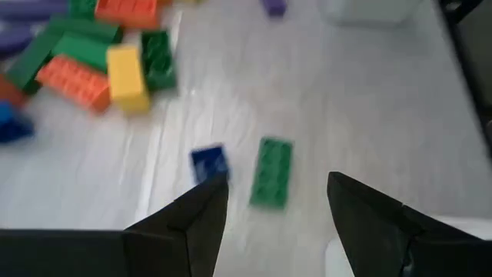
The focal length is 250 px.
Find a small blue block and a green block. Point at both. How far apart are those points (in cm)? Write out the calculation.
Small blue block: at (207, 163), depth ≈ 22.8 cm
Green block: at (270, 171), depth ≈ 23.1 cm
Difference in the image plane ≈ 5.8 cm
Depth difference = 23.1 - 22.8 = 0.3 cm
Distance = √(difference in the image plane² + depth difference²) = √(5.8² + 0.3²) = 5.8 cm
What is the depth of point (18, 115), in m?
0.225
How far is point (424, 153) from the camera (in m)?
0.283
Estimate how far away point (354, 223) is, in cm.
8.1
